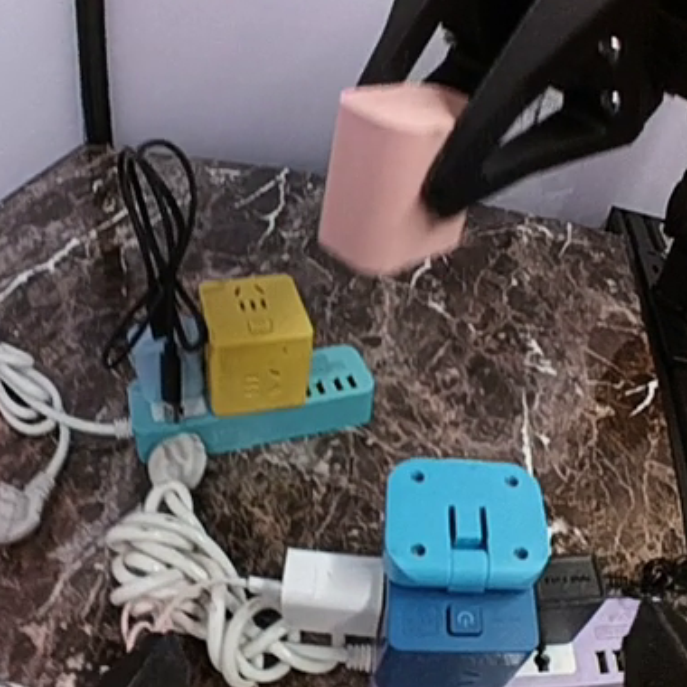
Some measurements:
If someone who confuses left with right were asked to point at the object on the right here, which would they point at, the pink plug or the yellow cube at [259, 355]?
the yellow cube

If the yellow cube at [259, 355] is struck on the side facing away from the pink plug, which way does it get knocked from the camera's view, right or left?
right

If the robot collected items in top-down order as shown in the photo, which of the teal power strip or the pink plug would be collected later?
the teal power strip

If this were one lens of a stereo pair, which would show the larger disparity between left and right images: the teal power strip or the pink plug?
the pink plug

